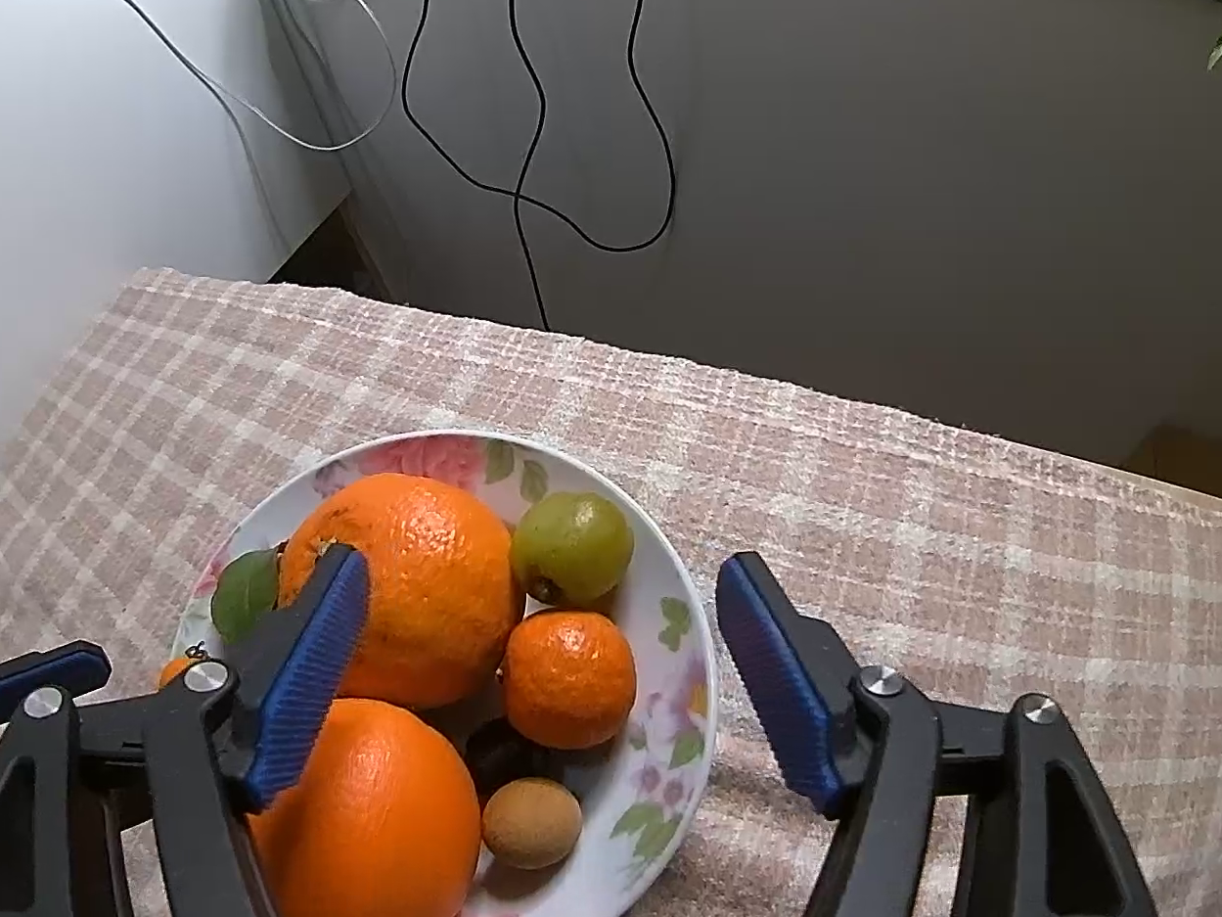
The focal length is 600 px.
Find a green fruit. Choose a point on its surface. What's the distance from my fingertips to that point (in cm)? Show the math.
Where the fingertips would meet: pixel (542, 568), depth ≈ 12.9 cm
Green fruit: pixel (571, 533), depth ≈ 15.4 cm
Forward = object depth − fingertip depth = 15.4 − 12.9 = 2.5 cm
Right of the fingertips ≈ 0.8 cm
Down from the fingertips ≈ -0.2 cm
Total distance = √(forward² + right² + down²) = √(2.5² + 0.8² + (-0.2)²) = 2.6 cm
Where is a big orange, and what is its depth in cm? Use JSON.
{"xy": [418, 587], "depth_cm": 14.3}
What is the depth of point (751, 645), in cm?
9.2
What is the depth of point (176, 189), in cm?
45.7
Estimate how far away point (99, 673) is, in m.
0.137
